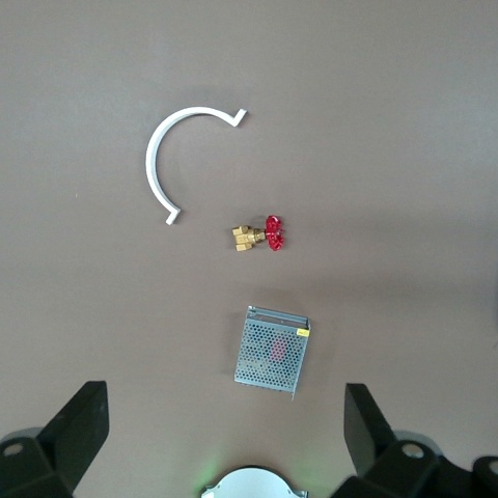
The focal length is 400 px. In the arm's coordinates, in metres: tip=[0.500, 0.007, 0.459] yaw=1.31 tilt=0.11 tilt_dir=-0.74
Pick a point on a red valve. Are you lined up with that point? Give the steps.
Red valve: pixel (274, 230)
Going straight down, the gripper lands at: (259, 239)
Gap right in the picture ~ 0.022 m
Gap up in the picture ~ 0.016 m
Picture right, in the arm's axes = (cos(yaw), sin(yaw)) = (cos(1.31), sin(1.31)) = (0.258, 0.966)
Picture up, in the arm's axes = (-sin(yaw), cos(yaw)) = (-0.966, 0.258)
Move = gap right * picture right + gap up * picture up = 0.022 * (0.258, 0.966) + 0.016 * (-0.966, 0.258) = (-0.010, 0.025) m
Goal = tip + move = (0.500, 0.007) + (-0.010, 0.025) = (0.490, 0.032) m
Distance to move = sqrt((-0.010)**2 + 0.025**2) = 0.027 m
Lined up (within 0.02 m)? 0.027 >= 0.02, so no
